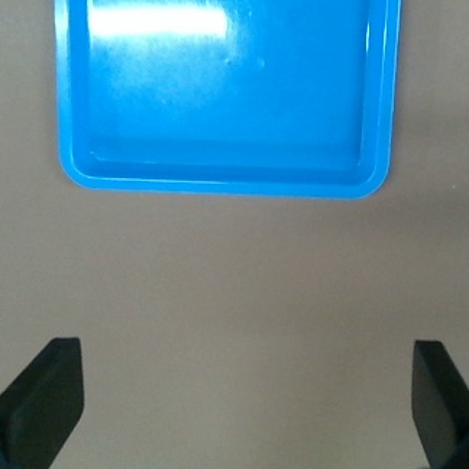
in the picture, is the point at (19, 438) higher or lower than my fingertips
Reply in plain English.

The point at (19, 438) is lower in the picture.

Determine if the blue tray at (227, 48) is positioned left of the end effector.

yes

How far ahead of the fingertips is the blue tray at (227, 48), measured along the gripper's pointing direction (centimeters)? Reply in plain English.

Ignoring sideways offset, the blue tray at (227, 48) is ahead of the fingertips along the approach axis by 42 centimeters.

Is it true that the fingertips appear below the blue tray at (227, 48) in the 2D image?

Yes.

